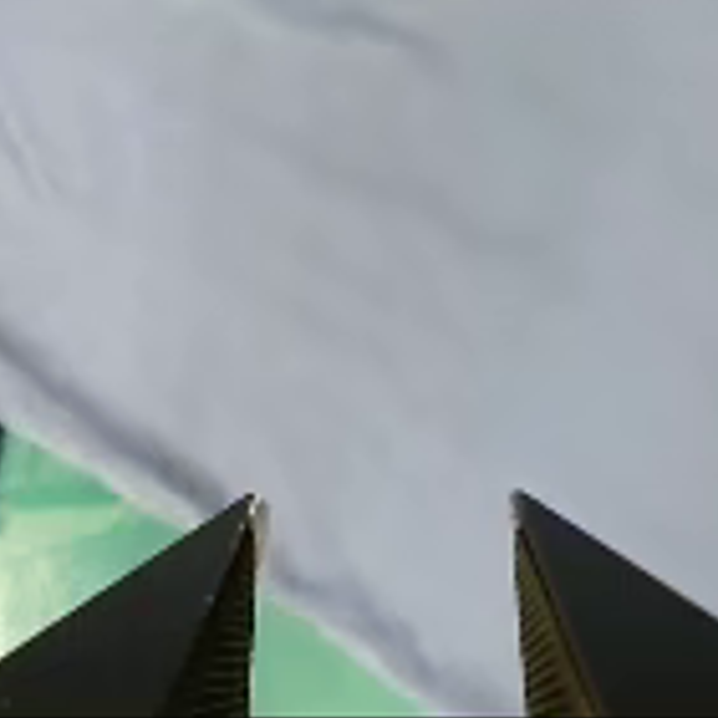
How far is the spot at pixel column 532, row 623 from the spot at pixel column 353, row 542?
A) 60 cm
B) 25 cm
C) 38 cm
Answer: B) 25 cm
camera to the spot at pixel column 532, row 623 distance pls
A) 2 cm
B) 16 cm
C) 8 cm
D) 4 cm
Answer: B) 16 cm
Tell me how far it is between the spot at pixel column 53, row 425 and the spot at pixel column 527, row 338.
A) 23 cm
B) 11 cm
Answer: A) 23 cm
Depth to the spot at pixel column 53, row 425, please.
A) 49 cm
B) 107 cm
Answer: A) 49 cm
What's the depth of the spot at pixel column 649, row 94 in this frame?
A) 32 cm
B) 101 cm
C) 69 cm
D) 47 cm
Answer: A) 32 cm
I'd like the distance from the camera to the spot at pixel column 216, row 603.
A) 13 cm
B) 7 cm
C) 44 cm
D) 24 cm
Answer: A) 13 cm
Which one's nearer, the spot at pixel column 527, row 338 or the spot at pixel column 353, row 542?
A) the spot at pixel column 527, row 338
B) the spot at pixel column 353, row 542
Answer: A) the spot at pixel column 527, row 338
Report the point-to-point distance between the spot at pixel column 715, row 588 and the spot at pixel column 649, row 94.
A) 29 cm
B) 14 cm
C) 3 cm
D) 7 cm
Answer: B) 14 cm
